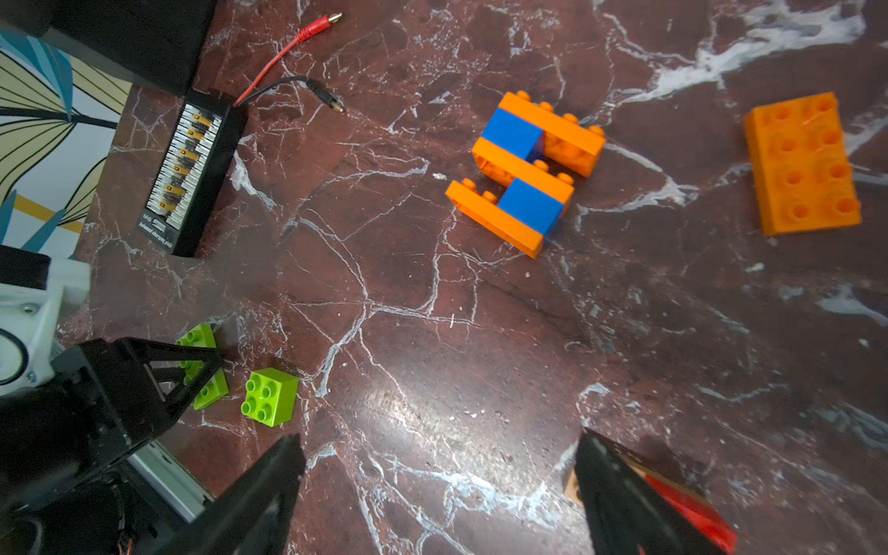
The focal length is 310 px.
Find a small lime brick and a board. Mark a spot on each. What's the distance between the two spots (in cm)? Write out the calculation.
Small lime brick: pixel (268, 396), depth ≈ 23.4 cm
Board: pixel (192, 173), depth ≈ 29.3 cm
Difference across the image ≈ 20.2 cm
Depth difference = 29.3 − 23.4 = 5.9 cm
Total distance = √(difference across the image² + depth difference²) = √(20.2² + 5.9²) = 21.0 cm
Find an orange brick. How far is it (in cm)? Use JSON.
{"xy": [802, 163], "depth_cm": 15.6}
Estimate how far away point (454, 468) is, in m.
0.21
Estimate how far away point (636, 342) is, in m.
0.18
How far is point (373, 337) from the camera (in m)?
0.24
